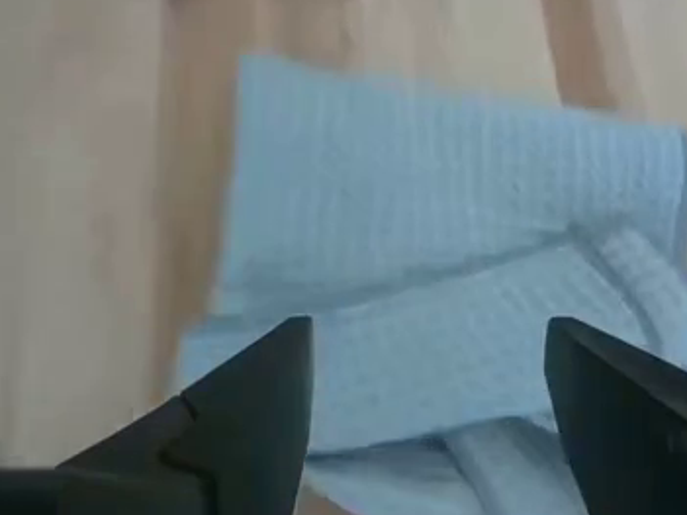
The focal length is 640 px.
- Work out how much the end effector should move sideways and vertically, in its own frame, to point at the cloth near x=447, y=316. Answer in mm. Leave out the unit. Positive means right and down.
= 17, 55
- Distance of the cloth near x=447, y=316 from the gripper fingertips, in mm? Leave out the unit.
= 125
